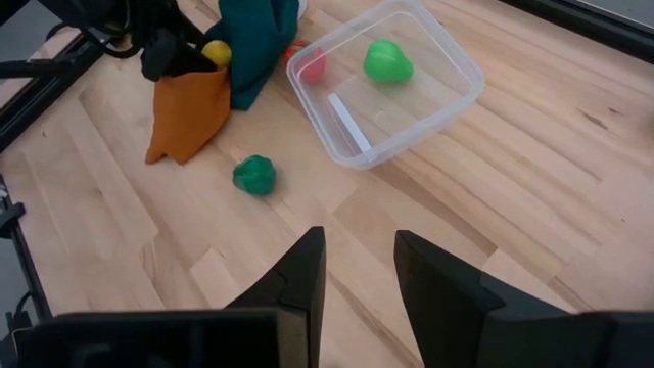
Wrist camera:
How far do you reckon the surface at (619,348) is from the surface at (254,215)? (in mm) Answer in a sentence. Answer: The straight-line distance between the surface at (619,348) and the surface at (254,215) is 405 millimeters.
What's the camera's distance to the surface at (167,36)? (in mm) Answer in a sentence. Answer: The camera depth at the surface at (167,36) is 389 millimeters.
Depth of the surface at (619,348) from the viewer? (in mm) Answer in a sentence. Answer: Along the camera's viewing axis, the surface at (619,348) is 39 millimeters out.
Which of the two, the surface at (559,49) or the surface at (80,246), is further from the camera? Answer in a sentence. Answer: Depth comparison of the surface at (559,49) and the surface at (80,246): the farther is the surface at (80,246).
